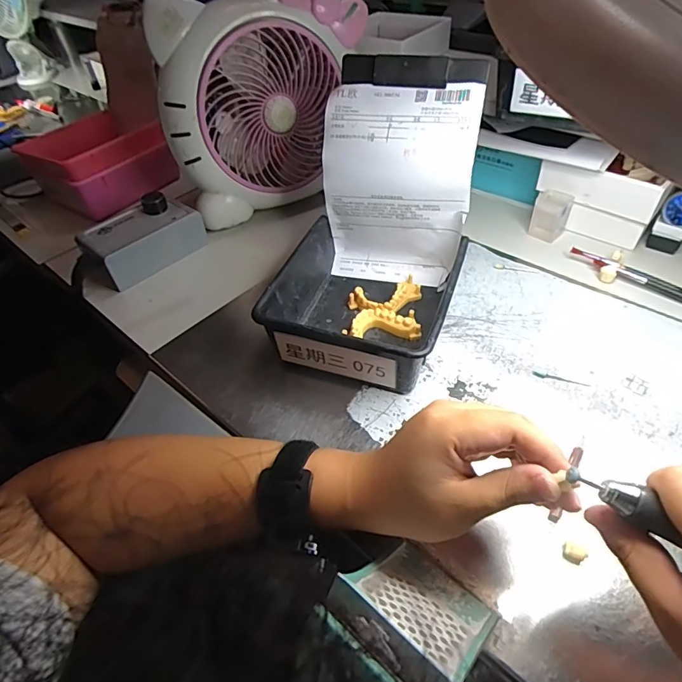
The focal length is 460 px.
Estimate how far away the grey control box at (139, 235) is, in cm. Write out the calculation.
Endpoints: (72, 284), (199, 213)
Actual span ≈ 18.1 cm
Apparent span = sqrt((199 - 72)^2 + (284 - 213)^2) = 145 px
Depth = focal length * actual span / apparent span = 460 * 18.1 / 145 = 57.4 cm
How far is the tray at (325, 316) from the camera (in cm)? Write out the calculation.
Endpoints: (271, 280), (441, 328)
Actual span ≈ 17.4 cm
Apparent span = sqrt((441 - 271)^2 + (328 - 280)^2) = 177 px
Depth = focal length * actual span / apparent span = 460 * 17.4 / 177 = 45.2 cm
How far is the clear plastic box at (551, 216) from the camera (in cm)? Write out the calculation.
Endpoints: (558, 191), (541, 240)
Actual span ≈ 6.3 cm
Apparent span = sqrt((558 - 541)^2 + (240 - 191)^2) = 52 px
Depth = focal length * actual span / apparent span = 460 * 6.3 / 52 = 55.7 cm
